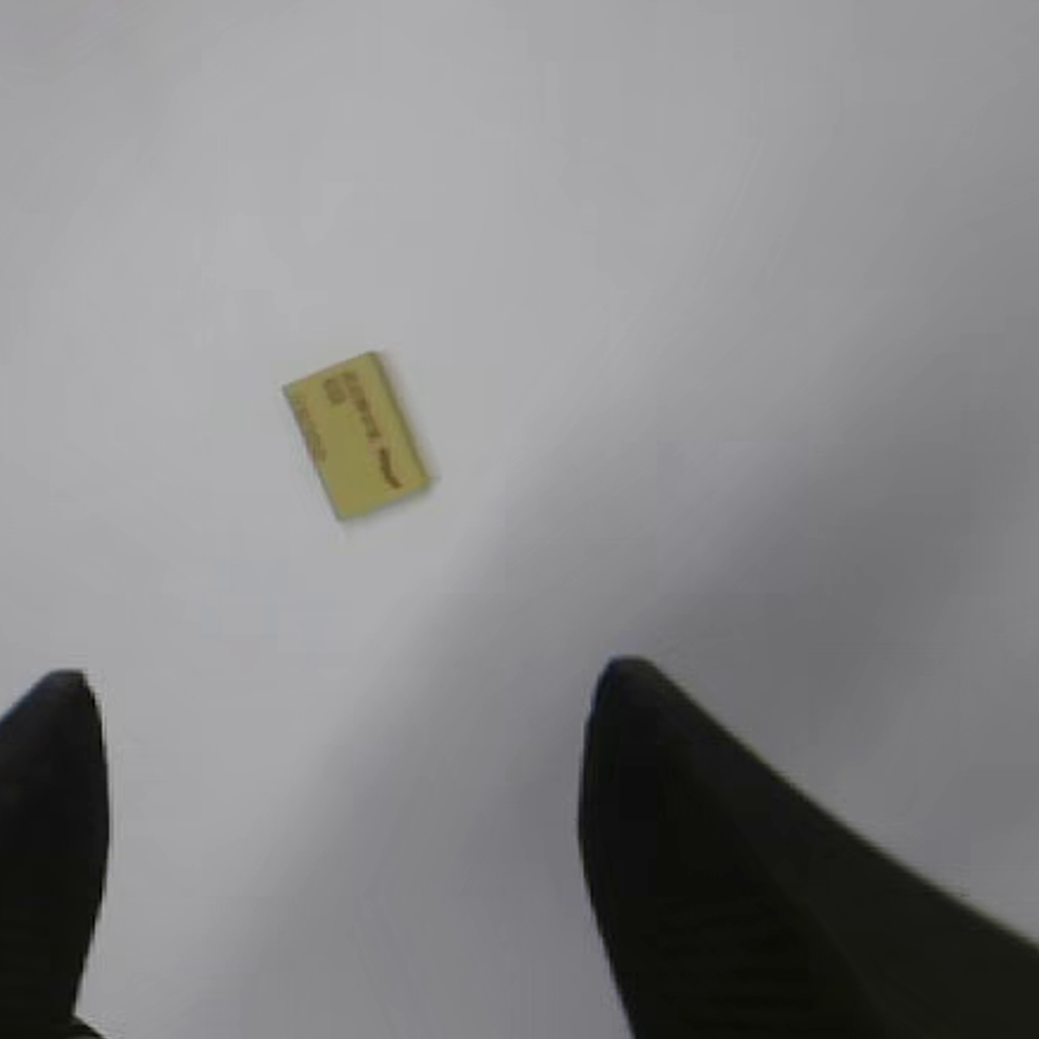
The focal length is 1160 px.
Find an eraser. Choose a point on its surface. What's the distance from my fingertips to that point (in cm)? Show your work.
Where the fingertips would meet: at (346, 756), depth ~ 12.1 cm
Eraser: at (354, 435), depth ~ 24.0 cm
Ahead = object depth - fingertip depth = 24.0 - 12.1 = 11.9 cm
Right of the fingertips ~ 0.0 cm
Down from the fingertips ~ -4.1 cm
Distance = sqrt(ahead**2 + right**2 + down**2) = sqrt(11.9**2 + 0.0**2 + (-4.1)**2) = 12.6 cm
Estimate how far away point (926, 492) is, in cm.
23.9
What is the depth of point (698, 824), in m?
0.089
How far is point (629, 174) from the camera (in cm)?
23.8
